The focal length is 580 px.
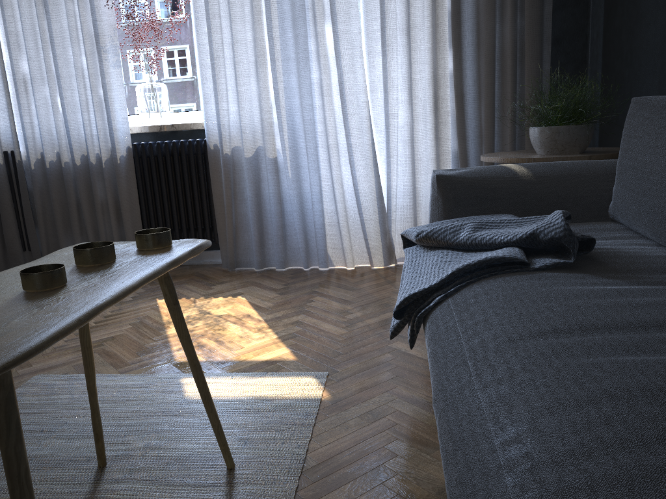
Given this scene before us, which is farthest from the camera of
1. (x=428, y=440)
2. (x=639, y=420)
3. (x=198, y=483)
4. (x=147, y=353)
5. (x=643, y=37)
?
(x=643, y=37)

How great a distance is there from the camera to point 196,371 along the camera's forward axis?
1238 millimetres

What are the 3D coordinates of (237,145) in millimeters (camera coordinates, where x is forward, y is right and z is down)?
(3166, -527, -624)

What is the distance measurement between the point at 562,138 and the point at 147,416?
173cm

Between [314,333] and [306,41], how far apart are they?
1.58 meters

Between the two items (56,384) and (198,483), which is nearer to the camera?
(198,483)

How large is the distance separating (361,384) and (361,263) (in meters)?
1.52

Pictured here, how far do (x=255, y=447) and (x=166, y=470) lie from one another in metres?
0.21

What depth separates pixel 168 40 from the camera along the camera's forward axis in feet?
11.3

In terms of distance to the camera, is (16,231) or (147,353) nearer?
(147,353)

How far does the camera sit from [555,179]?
1.89 m

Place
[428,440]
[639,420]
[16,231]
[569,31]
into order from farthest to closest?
[16,231]
[569,31]
[428,440]
[639,420]

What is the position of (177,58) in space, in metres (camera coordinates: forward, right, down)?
(3.47, -0.94, -1.20)

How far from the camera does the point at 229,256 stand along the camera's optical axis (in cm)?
326

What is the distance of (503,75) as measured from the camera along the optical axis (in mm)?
2922

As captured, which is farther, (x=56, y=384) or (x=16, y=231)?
(x=16, y=231)

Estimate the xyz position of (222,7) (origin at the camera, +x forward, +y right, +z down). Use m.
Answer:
(3.01, -0.58, -1.31)

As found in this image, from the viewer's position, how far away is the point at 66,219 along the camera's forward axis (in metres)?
3.36

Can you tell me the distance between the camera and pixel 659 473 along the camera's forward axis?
56 centimetres

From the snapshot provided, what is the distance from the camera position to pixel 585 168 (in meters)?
1.90

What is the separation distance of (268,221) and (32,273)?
7.67 feet

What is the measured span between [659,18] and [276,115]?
1796 mm

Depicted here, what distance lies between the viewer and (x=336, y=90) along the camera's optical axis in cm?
303
